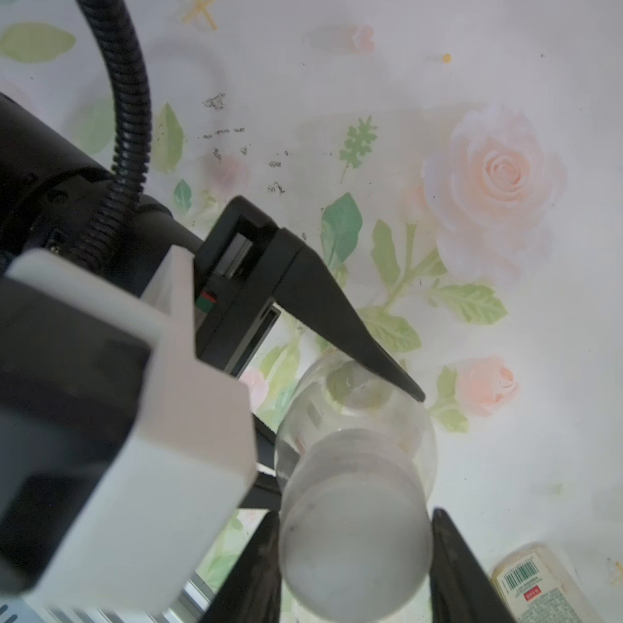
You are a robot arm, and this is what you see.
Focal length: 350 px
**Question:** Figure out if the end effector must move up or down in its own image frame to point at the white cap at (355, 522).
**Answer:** Seen from the hand camera, aiming at the white cap at (355, 522) calls for a shift up.

